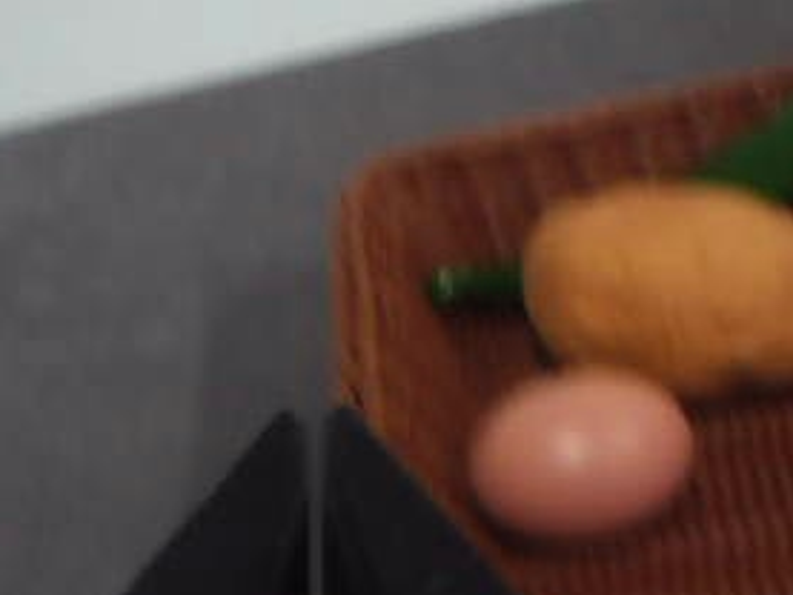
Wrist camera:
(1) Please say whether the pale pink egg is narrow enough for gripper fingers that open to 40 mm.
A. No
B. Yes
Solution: A.
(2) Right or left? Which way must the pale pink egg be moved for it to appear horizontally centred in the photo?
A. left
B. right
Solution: A.
